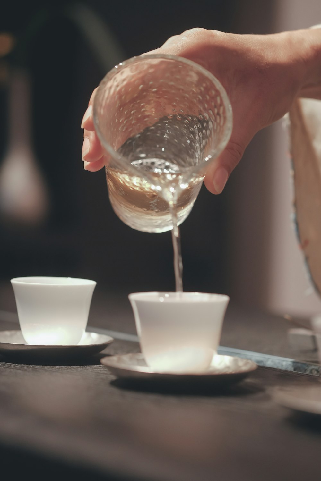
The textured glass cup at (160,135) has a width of 95 mm.
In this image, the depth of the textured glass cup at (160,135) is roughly 624 mm.
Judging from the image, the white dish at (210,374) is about 92 mm long.
